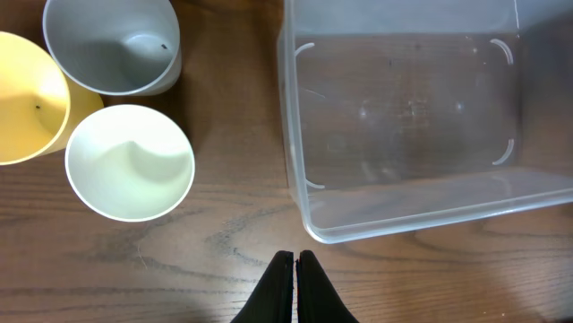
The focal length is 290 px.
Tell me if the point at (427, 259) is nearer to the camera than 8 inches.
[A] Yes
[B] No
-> B
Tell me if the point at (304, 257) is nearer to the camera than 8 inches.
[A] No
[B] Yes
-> B
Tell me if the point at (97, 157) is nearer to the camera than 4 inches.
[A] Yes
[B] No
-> B
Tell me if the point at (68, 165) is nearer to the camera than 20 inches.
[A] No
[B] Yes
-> B
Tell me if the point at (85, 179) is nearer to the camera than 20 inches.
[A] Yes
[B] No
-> A
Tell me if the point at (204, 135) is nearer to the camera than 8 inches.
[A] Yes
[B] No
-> B
